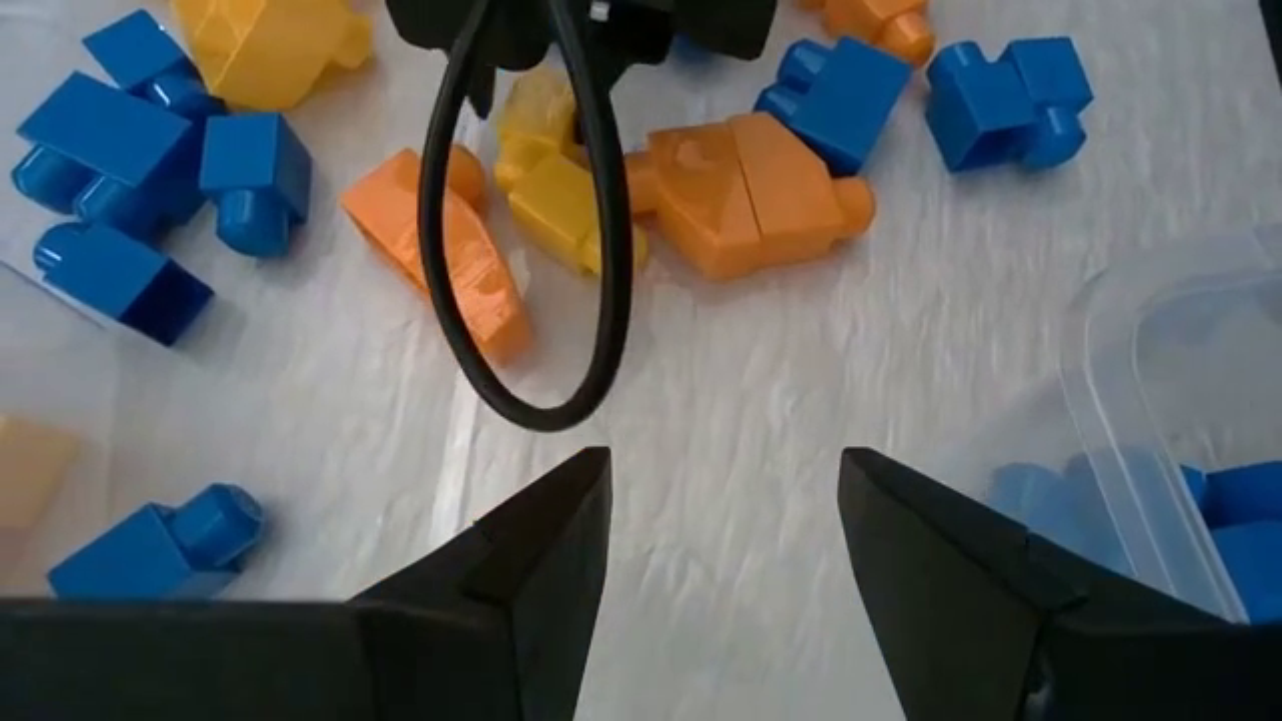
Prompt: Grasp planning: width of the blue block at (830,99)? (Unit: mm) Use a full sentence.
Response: The true width of the blue block at (830,99) is 58 mm.

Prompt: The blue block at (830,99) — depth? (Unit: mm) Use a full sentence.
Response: The blue block at (830,99) is at a depth of 296 mm.

